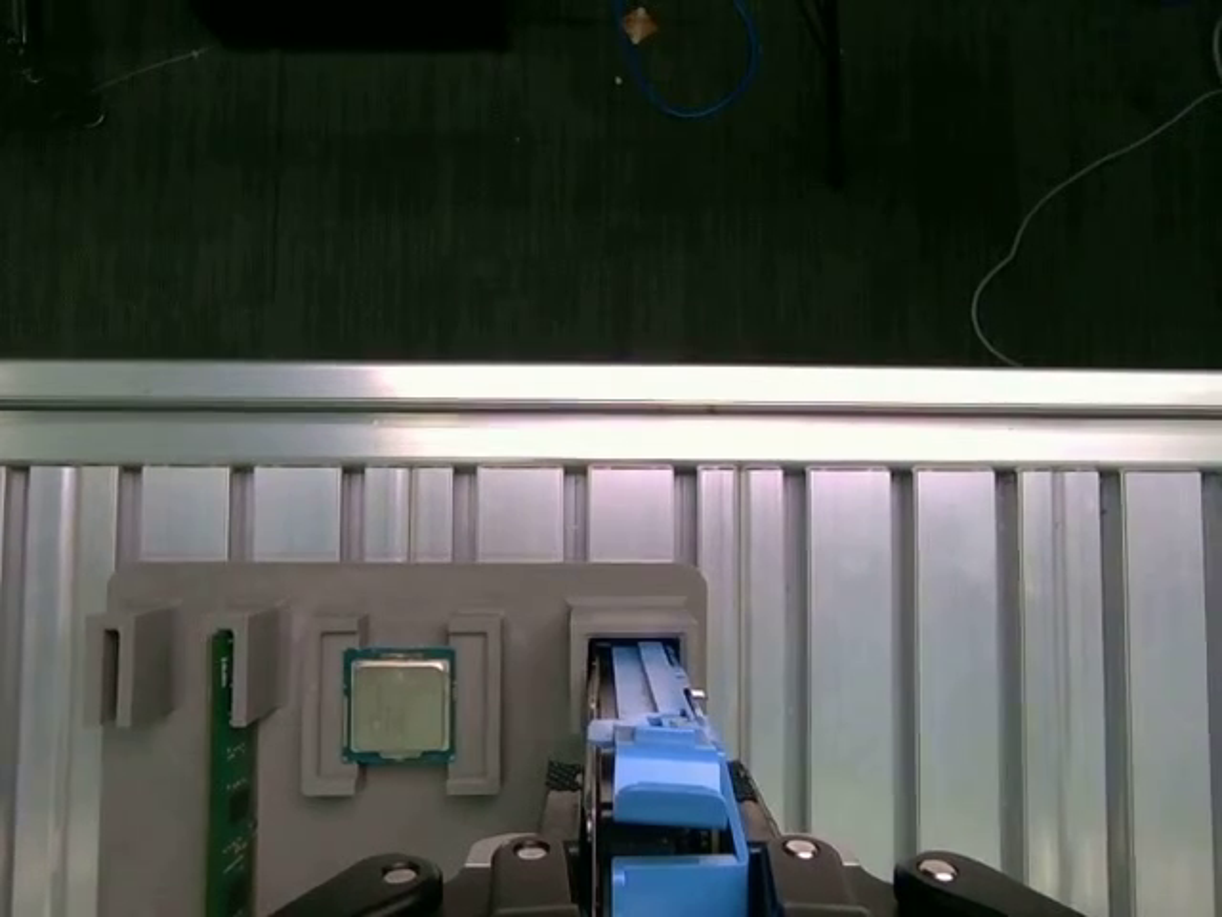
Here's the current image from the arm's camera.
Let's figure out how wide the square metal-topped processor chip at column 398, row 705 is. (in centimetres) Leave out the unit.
3.5
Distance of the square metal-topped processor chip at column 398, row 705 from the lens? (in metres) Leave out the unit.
0.244
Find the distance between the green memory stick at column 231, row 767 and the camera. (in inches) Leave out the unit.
9.4
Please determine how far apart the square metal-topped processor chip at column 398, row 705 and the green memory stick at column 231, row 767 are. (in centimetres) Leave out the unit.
5.6
